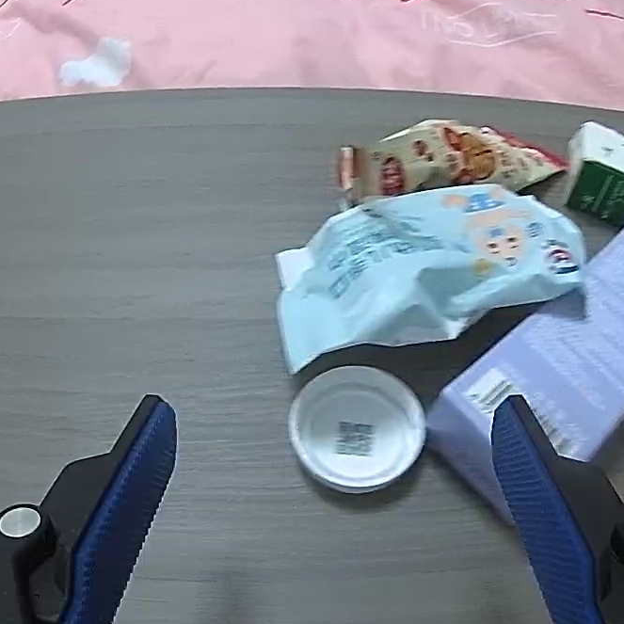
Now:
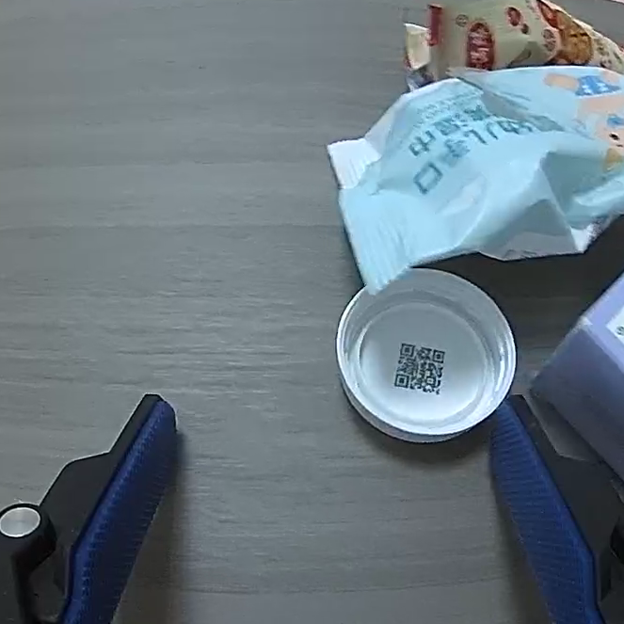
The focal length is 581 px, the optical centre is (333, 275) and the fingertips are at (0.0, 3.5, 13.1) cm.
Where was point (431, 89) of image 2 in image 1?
[349, 215]
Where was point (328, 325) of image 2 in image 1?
[275, 394]
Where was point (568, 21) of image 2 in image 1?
[473, 141]
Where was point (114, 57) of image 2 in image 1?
[109, 175]
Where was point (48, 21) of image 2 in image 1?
[51, 133]
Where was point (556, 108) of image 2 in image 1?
[445, 226]
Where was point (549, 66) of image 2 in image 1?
[450, 186]
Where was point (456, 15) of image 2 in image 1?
[371, 152]
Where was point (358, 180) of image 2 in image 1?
[295, 283]
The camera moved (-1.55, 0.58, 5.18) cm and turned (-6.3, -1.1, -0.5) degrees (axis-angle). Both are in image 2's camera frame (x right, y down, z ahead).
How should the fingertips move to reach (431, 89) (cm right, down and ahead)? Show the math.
Match in image 1: (349, 215)
Lens distortion: small
Without the rotation = (349, 215) rotated by (6.3, 1.1, 0.5) degrees = (361, 150)
Parallax in x = 361 - 431 = -70 px
Pixels from centre = 361 - 333 = 28 px
Depth = (focal length * move right - pixels from centre * move ahead) / parallax = (581 * (-1.55) - 28 * 5.18) / (-70) = (-900.55 - 145.04) / (-70) = -1045.59 / (-70) = 14.9 cm
Right of the camera ~ 2.7 cm
Down from the camera ~ -5.0 cm
Offset = (right, down, depth) - fingertips = (2.7, -5.0, 14.9) - (0.0, 3.5, 13.1) = (2.7, -8.5, 1.8) cm
Between the fingers? no
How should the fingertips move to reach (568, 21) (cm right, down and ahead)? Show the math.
Match in image 1: (473, 141)
Lens distortion: too large to triangulate
Depth by eye ~ 16.7 cm
Right of the camera ~ 7.7 cm
Down from the camera ~ -8.4 cm
Offset = (right, down, depth) - fingertips = (7.7, -8.4, 16.7) - (0.0, 3.5, 13.1) = (7.7, -11.9, 3.6) cm
Between the fingers? no
